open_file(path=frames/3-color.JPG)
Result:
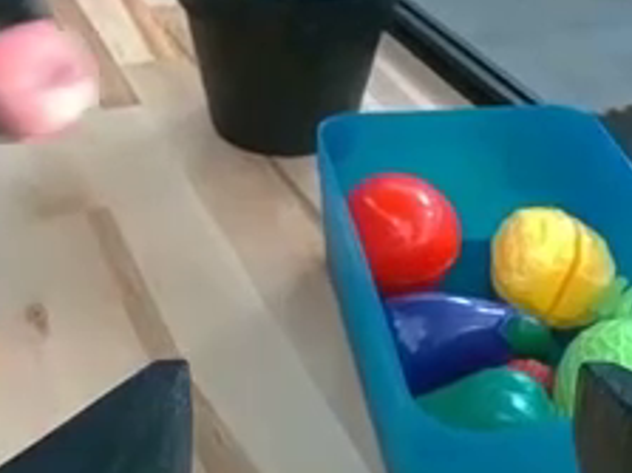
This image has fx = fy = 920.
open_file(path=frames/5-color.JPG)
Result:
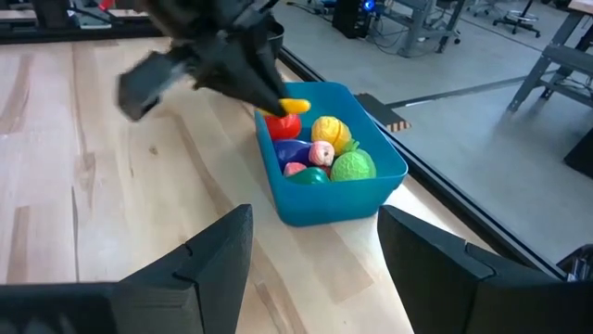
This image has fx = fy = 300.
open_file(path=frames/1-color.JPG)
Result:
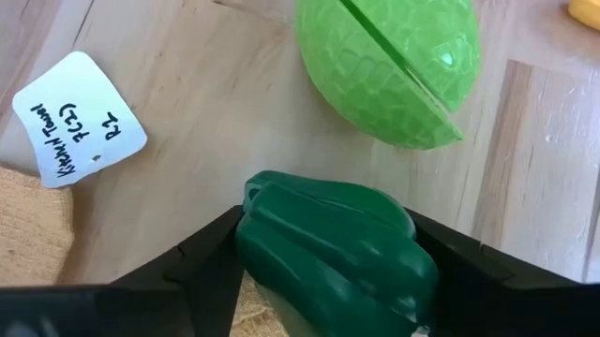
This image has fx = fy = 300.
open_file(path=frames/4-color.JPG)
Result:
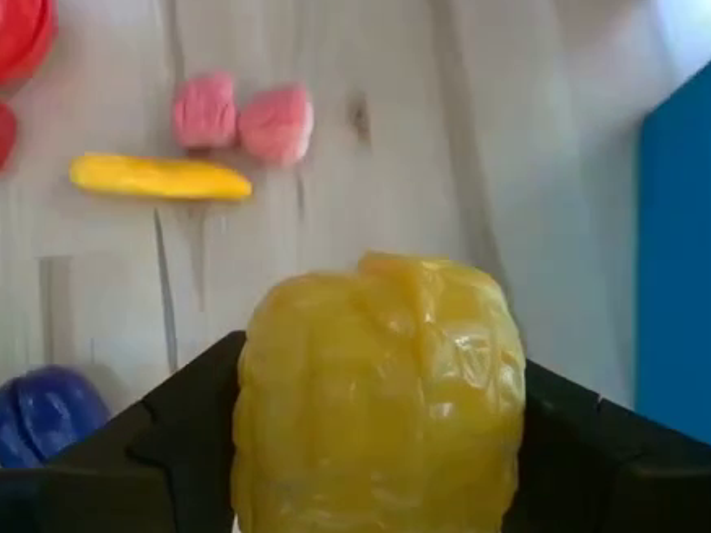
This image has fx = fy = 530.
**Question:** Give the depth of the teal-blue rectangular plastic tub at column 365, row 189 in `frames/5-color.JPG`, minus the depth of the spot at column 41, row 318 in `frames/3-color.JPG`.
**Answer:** -10.4 centimeters.

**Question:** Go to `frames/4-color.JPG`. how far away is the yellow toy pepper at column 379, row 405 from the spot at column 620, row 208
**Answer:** Roughly 19.3 centimeters.

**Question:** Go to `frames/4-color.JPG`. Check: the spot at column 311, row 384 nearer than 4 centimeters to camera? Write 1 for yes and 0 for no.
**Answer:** 0

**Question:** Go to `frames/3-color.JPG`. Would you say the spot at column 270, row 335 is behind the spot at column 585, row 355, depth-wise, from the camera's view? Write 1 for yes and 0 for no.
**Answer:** 1

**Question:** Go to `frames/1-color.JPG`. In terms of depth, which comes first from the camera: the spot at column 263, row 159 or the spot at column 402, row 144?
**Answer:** The spot at column 402, row 144.

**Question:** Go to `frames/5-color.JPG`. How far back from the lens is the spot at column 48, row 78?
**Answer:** Roughly 44.3 centimeters.

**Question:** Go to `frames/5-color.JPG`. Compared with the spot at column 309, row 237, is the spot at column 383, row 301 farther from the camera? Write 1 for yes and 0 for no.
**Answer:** 0

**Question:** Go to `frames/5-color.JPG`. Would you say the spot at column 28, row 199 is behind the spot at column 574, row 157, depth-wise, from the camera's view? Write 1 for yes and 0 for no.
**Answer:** 0

